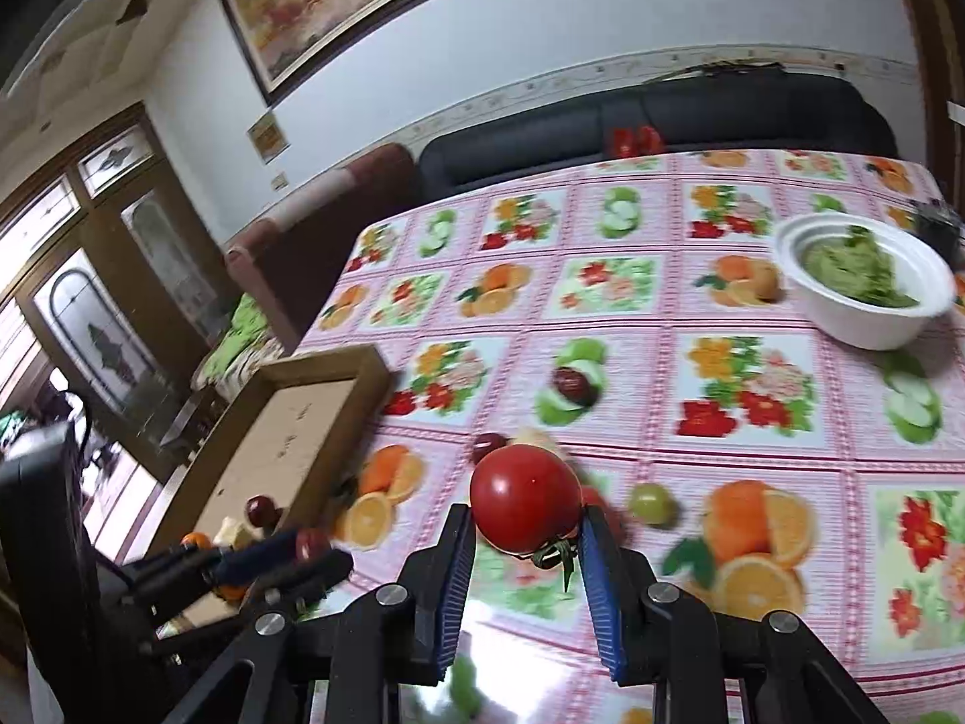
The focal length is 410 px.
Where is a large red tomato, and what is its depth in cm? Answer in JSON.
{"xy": [526, 497], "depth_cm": 10.9}
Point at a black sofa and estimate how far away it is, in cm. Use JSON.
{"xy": [736, 116], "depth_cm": 94.4}
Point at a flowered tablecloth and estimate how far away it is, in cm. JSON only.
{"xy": [748, 378], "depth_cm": 24.5}
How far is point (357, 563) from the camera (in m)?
0.248
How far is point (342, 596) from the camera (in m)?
0.231
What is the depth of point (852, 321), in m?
0.191
